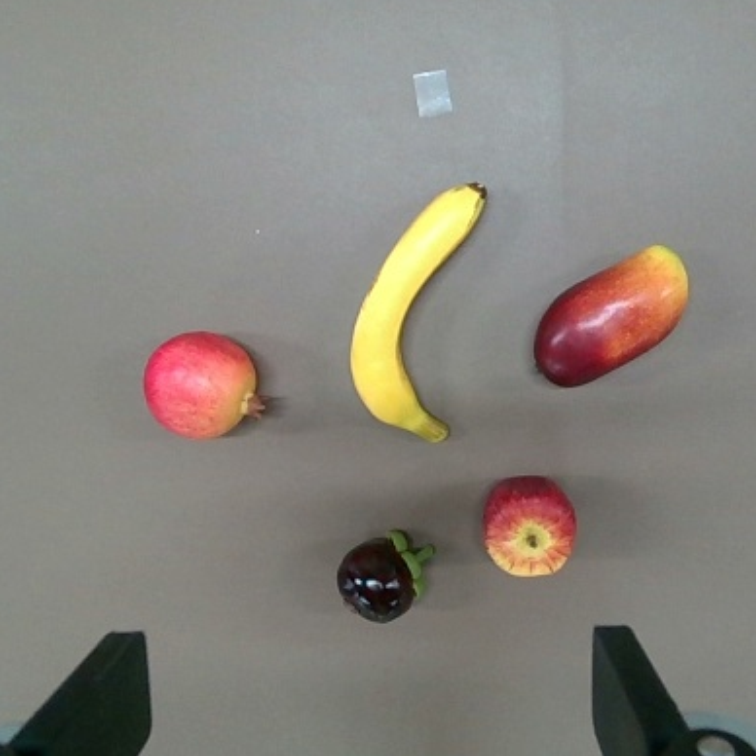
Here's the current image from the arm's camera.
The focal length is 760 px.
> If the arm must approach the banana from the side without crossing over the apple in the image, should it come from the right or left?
Left.
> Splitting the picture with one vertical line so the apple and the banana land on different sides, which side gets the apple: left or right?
Right.
